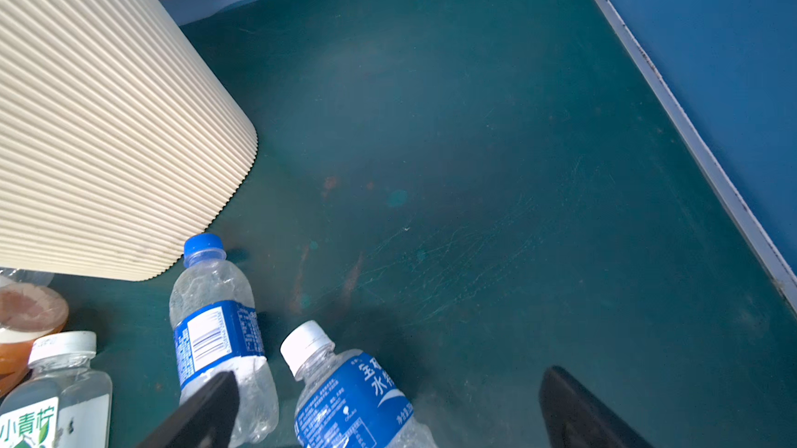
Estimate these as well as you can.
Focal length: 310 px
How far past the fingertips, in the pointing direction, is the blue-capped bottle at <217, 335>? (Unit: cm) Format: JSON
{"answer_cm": 9.6}
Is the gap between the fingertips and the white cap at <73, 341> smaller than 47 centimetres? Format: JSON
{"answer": true}
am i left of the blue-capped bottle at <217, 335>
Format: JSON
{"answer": false}
